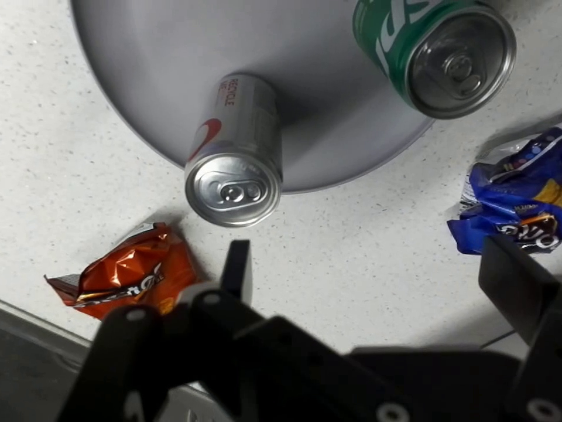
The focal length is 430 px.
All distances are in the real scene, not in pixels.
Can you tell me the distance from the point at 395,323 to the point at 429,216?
6.25 inches

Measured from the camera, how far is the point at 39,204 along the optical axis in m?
0.373

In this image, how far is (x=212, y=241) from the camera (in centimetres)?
40.7

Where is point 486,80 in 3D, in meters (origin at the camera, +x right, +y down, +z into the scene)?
(0.101, -0.064, 0.208)

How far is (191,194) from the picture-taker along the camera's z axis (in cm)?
23.7

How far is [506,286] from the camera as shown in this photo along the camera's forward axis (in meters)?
0.141

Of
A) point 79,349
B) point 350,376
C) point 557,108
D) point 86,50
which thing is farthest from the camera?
point 79,349

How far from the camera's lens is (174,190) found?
370 millimetres

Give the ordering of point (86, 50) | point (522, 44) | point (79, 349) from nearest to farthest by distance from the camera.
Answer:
point (86, 50) < point (522, 44) < point (79, 349)

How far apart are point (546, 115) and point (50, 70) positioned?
1.241 feet

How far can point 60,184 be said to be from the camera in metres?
0.360

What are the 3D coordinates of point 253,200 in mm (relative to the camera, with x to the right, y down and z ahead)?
(-16, -6, 240)

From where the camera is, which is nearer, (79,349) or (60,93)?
(60,93)

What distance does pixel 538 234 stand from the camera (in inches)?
13.51

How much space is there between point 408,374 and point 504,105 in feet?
1.020

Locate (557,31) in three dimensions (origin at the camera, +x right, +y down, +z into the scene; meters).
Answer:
(0.197, -0.127, 0.301)

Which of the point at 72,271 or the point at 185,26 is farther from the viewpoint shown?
the point at 72,271

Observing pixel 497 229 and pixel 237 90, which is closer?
pixel 237 90

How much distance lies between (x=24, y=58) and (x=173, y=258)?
0.193 meters

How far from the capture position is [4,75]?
303 mm

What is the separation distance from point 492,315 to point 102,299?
1.378 ft

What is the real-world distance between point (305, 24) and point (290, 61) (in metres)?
0.027

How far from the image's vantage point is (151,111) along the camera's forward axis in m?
0.315
